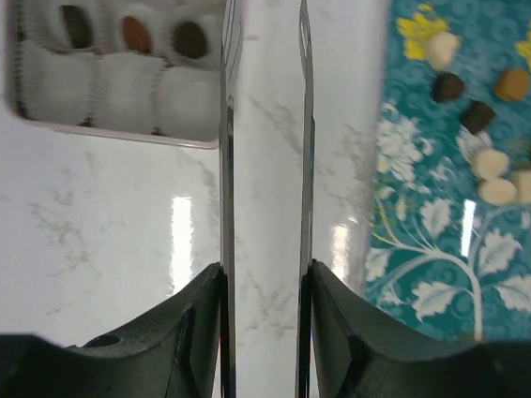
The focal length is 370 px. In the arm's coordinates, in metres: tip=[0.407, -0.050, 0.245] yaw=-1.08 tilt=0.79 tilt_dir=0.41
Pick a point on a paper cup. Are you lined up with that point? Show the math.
Paper cup: at (187, 95)
Going straight down, the gripper lands at: (248, 219)
Gap right in the picture ≈ -0.058 m
Gap up in the picture ≈ 0.121 m
Picture right, in the arm's axes = (cos(yaw), sin(yaw)) = (cos(-1.08), sin(-1.08)) = (0.471, -0.882)
Picture up, in the arm's axes = (-sin(yaw), cos(yaw)) = (0.882, 0.471)
Move = gap right · picture right + gap up · picture up = -0.058 · (0.471, -0.882) + 0.121 · (0.882, 0.471) = (0.079, 0.108) m
New position = tip + move = (0.407, -0.050) + (0.079, 0.108) = (0.486, 0.058) m
Length of the move = √(0.079² + 0.108²) = 0.134 m
Lined up (within 0.02 m)? 0.134 ≥ 0.02, so no
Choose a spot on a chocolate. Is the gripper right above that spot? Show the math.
Chocolate: at (479, 115)
Going straight down, the gripper lands at: (248, 219)
Gap right in the picture ≈ 0.232 m
Gap up in the picture ≈ 0.105 m
Picture right, in the arm's axes = (cos(yaw), sin(yaw)) = (cos(-1.08), sin(-1.08)) = (0.471, -0.882)
Picture up, in the arm's axes = (-sin(yaw), cos(yaw)) = (0.882, 0.471)
Move = gap right · picture right + gap up · picture up = 0.232 · (0.471, -0.882) + 0.105 · (0.882, 0.471) = (0.202, -0.155) m
New position = tip + move = (0.407, -0.050) + (0.202, -0.155) = (0.609, -0.205) m
Length of the move = √(0.202² + (-0.155)²) = 0.255 m
Lined up (within 0.02 m)? 0.255 ≥ 0.02, so no
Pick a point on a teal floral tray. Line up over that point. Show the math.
Teal floral tray: at (461, 267)
Going straight down, the gripper lands at: (248, 219)
Gap right in the picture ≈ 0.234 m
Gap up in the picture ≈ -0.056 m
Picture right, in the arm's axes = (cos(yaw), sin(yaw)) = (cos(-1.08), sin(-1.08)) = (0.471, -0.882)
Picture up, in the arm's axes = (-sin(yaw), cos(yaw)) = (0.882, 0.471)
Move = gap right · picture right + gap up · picture up = 0.234 · (0.471, -0.882) + (-0.056) · (0.882, 0.471) = (0.061, -0.233) m
New position = tip + move = (0.407, -0.050) + (0.061, -0.233) = (0.468, -0.283) m
Length of the move = √(0.061² + (-0.233)²) = 0.241 m
Lined up before the move (within 0.02 m)? 0.241 ≥ 0.02, so no
